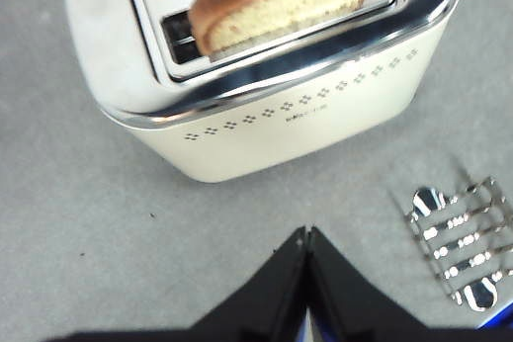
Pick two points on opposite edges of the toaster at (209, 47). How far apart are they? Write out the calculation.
Physical size ≈ 23.5 cm
Opposite edges: (76, 47), (434, 47)
Size in the image = 434 - 76 = 358 px
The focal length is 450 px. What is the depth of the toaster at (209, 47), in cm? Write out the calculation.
Depth = focal length * physical size / size in the image = 450 * 23.5 / 358 = 29.5 cm
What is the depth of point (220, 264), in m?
0.416
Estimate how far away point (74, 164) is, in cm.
45.4
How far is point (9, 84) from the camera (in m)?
0.485
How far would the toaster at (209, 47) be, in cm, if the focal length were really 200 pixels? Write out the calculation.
Depth = focal length * physical size / size in the image = 200 * 23.5 / 358 = 13.1 cm
